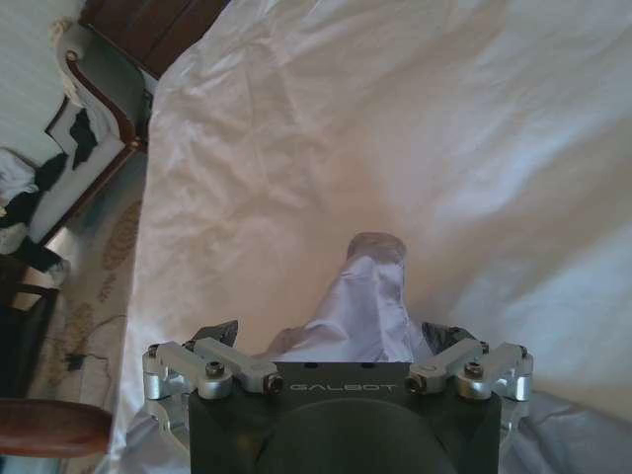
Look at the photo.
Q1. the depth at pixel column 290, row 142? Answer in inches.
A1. Approx. 25.4 in

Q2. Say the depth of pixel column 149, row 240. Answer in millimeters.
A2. Approx. 843 mm

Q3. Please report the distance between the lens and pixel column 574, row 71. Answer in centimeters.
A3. Approx. 36.8 cm

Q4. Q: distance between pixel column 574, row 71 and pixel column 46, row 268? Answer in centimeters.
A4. Approx. 389.3 cm

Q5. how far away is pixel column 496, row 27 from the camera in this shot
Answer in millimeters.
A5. Approx. 454 mm

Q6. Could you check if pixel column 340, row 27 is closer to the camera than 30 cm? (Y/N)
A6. N

